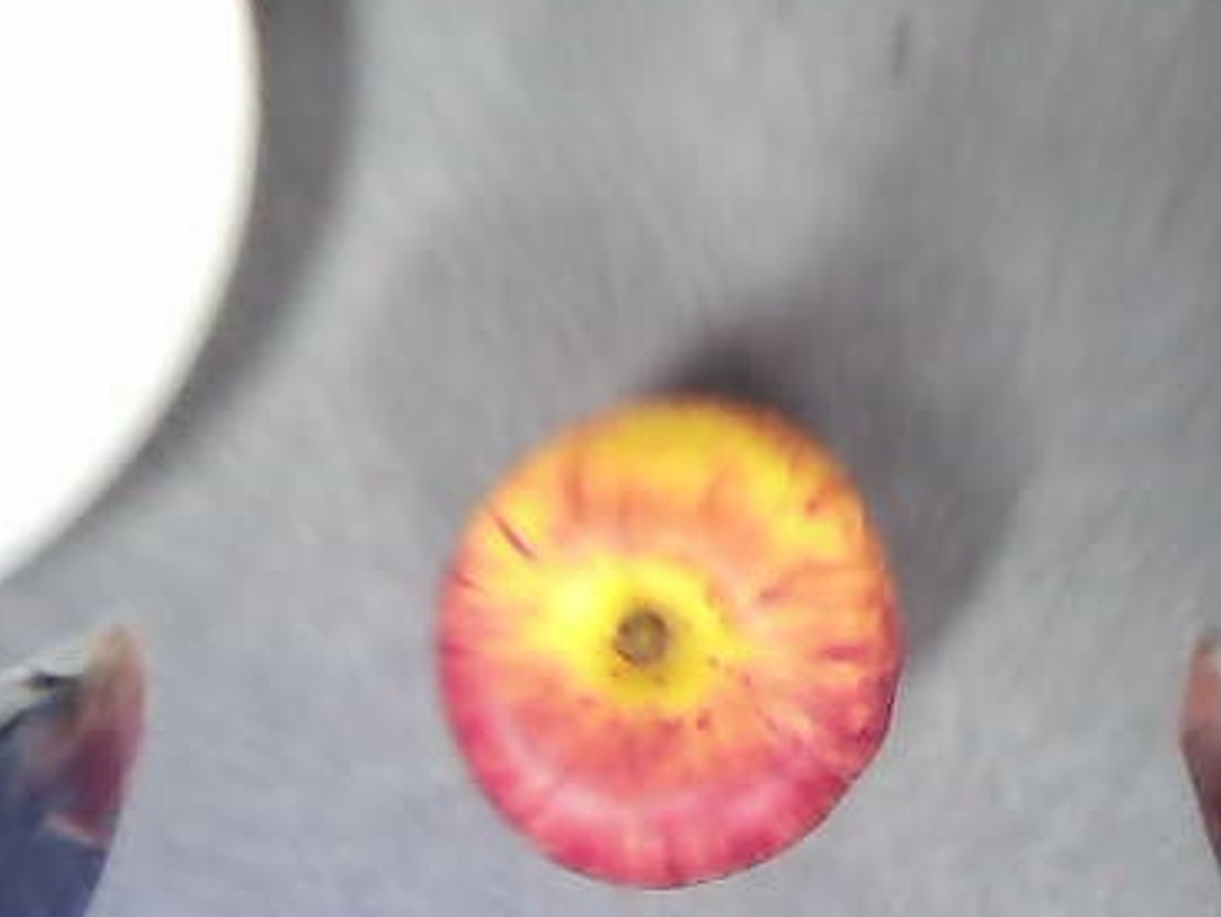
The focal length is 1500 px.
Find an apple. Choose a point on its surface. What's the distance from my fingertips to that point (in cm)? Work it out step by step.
Where the fingertips would meet: at (669, 668), depth ≈ 13.4 cm
Apple: at (668, 651), depth ≈ 21.0 cm
Forward = object depth − fingertip depth = 21.0 − 13.4 = 7.6 cm
Right of the fingertips ≈ 0.0 cm
Down from the fingertips ≈ 1.3 cm
Straight-line distance = √(forward² + right² + down²) = √(7.6² + 0.0² + 1.3²) = 7.7 cm
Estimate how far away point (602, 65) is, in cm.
27.9
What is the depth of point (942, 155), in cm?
27.6
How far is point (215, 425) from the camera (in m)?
0.28
